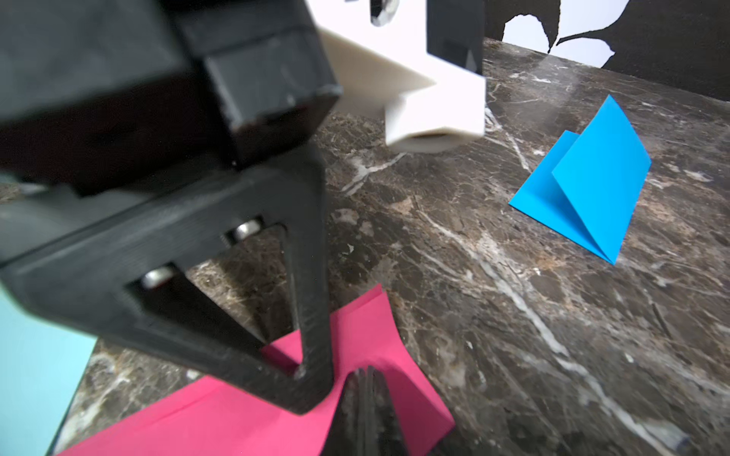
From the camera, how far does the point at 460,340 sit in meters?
0.113

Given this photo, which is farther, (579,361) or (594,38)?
(594,38)

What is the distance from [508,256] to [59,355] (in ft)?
0.691

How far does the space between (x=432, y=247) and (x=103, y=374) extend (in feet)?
0.507

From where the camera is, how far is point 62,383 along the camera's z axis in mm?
99

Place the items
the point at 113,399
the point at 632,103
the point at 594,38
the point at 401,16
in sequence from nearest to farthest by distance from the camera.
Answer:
1. the point at 401,16
2. the point at 113,399
3. the point at 632,103
4. the point at 594,38

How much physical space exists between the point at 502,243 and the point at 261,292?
133mm

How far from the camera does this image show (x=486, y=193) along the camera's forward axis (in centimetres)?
17.1

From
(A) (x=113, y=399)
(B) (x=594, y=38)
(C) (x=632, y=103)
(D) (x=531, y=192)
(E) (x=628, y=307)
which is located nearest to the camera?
(A) (x=113, y=399)

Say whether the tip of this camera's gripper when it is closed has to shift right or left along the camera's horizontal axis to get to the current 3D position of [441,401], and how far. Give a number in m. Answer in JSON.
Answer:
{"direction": "right", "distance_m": 0.030}

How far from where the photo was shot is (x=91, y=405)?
9.5 cm

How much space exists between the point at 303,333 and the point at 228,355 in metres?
0.020

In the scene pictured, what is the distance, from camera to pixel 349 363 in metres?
0.101

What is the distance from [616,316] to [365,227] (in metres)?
0.130

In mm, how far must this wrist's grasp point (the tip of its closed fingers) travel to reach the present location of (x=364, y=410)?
22

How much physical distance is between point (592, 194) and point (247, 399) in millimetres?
194

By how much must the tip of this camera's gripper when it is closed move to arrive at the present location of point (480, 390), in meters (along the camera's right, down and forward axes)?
(0.047, 0.007, 0.006)

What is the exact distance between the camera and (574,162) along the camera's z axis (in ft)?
0.467

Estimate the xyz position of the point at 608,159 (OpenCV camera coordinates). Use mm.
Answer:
(156, -44, 161)

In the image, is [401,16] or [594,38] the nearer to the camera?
[401,16]

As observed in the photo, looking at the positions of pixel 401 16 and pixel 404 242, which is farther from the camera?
pixel 404 242

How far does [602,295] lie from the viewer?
12.9 centimetres

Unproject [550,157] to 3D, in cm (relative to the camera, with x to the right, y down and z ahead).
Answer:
(14.4, -5.5, 19.5)

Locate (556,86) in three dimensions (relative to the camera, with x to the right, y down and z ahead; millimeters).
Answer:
(209, -149, 274)

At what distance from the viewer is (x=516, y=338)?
11.4cm

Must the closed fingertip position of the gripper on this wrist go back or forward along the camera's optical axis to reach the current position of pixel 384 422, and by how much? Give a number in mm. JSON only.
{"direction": "back", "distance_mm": 28}

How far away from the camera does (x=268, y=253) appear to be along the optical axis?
137 millimetres
